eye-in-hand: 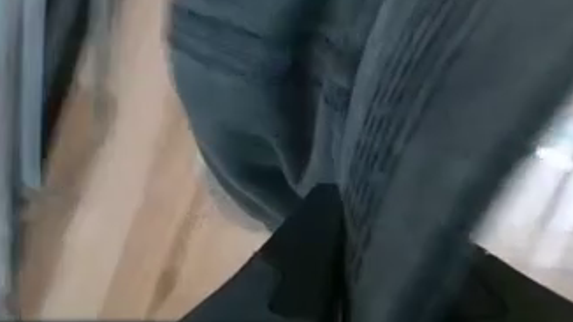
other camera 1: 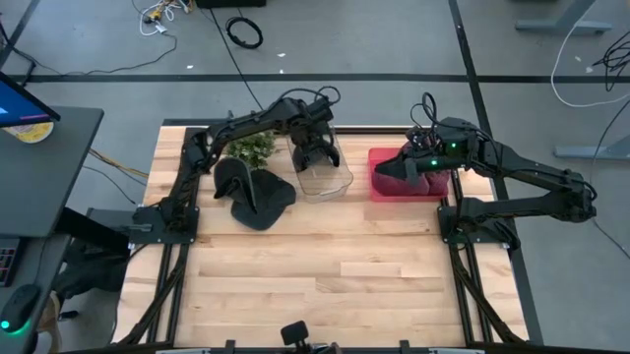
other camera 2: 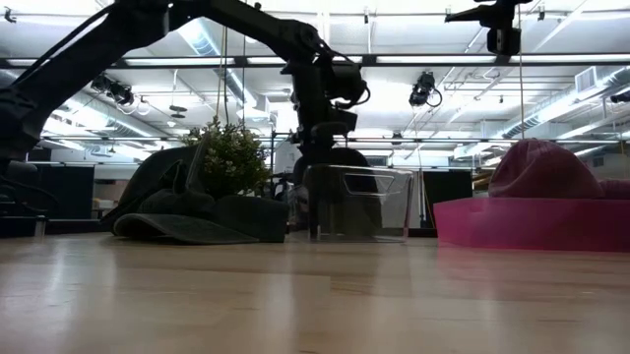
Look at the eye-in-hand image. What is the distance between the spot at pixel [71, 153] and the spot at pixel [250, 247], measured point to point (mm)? 84 mm.
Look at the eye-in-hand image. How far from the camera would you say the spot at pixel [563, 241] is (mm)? 213 mm.
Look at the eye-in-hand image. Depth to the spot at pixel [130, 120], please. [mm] 233 mm.
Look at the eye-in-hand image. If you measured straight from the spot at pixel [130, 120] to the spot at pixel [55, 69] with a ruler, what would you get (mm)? 36 mm.
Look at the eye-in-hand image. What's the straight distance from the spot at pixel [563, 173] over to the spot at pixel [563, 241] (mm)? 26 mm.
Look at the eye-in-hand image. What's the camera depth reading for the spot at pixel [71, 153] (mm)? 240 mm.
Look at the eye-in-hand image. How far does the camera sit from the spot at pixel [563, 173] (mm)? 207 mm.
